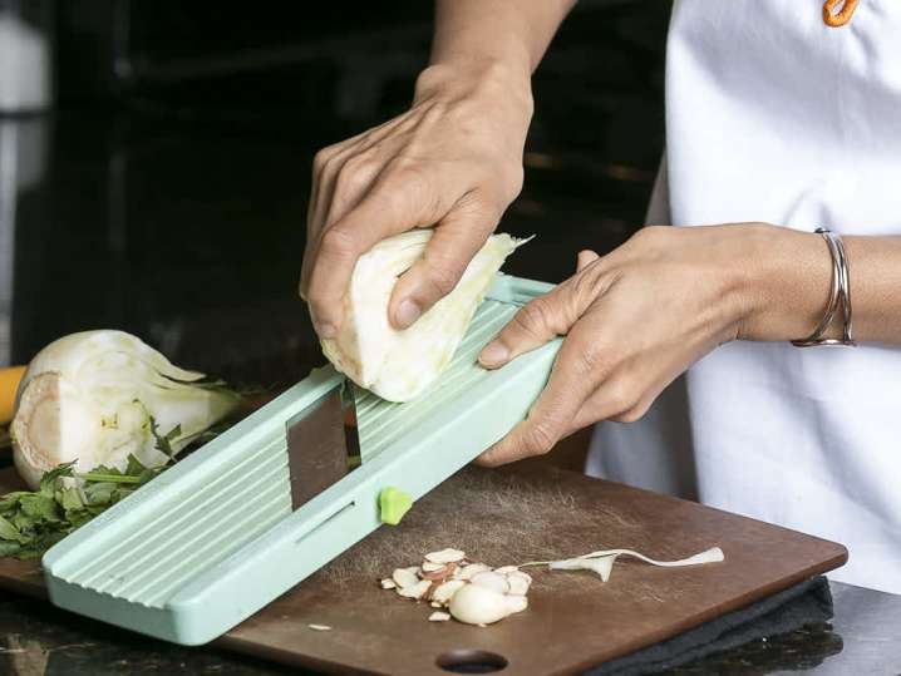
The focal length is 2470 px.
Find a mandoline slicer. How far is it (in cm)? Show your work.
Position in the image: (246, 493)
Endpoints: (69, 610), (559, 343)
Apparent size = √((559 - 69)² + (610 - 343)²) = 558 px
Physical size ≈ 26.2 cm
Depth = focal length · physical size / apparent size = 2470 · 26.2 / 558 = 116.0 cm
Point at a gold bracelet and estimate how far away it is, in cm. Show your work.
Position in the image: (835, 297)
Endpoints: (830, 345), (840, 237)
Apparent size = √((840 - 830)² + (345 - 237)²) = 108 px
Physical size ≈ 5.4 cm
Depth = focal length · physical size / apparent size = 2470 · 5.4 / 108 = 123.5 cm
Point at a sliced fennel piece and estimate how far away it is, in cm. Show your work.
Position in the image: (107, 404)
Endpoints: (14, 417), (235, 394)
Apparent size = √((235 - 14)² + (417 - 394)²) = 222 px
Physical size ≈ 11.6 cm
Depth = focal length · physical size / apparent size = 2470 · 11.6 / 222 = 129.1 cm
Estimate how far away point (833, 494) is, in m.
1.353
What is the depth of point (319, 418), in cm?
123.9
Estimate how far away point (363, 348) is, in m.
1.207
